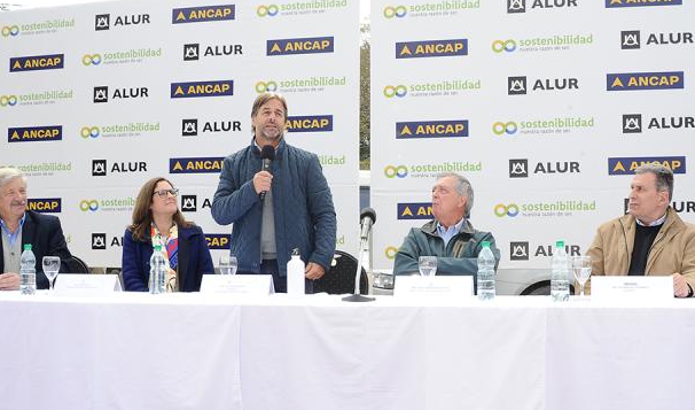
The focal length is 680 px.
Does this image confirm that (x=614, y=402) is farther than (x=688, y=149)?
No

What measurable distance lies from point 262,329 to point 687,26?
3.88 metres

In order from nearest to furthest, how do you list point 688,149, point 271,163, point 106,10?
1. point 271,163
2. point 688,149
3. point 106,10

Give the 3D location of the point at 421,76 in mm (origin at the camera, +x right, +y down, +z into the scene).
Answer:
(535, -930, 4925)

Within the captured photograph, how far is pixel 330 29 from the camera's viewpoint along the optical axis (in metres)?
5.05

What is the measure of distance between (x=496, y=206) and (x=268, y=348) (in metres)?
2.86

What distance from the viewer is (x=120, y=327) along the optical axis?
241cm

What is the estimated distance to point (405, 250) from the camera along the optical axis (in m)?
3.20

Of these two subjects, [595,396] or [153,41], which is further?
[153,41]

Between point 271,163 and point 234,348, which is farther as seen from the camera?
point 271,163

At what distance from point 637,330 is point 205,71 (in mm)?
3984

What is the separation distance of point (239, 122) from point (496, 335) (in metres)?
3.45

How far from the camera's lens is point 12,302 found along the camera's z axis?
2515mm

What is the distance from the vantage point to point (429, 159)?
4892mm

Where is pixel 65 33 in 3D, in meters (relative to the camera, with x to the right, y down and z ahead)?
(-2.31, -1.40, 5.55)

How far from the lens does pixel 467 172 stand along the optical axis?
4.87m

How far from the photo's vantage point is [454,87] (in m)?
4.89

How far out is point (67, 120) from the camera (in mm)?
5518

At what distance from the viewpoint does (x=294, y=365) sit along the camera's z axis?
2.31 metres

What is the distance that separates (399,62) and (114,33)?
2.33 metres

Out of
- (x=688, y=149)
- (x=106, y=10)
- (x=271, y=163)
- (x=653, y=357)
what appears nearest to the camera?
(x=653, y=357)

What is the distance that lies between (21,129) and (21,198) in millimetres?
2563

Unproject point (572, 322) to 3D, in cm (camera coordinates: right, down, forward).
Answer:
(71, 37, 216)
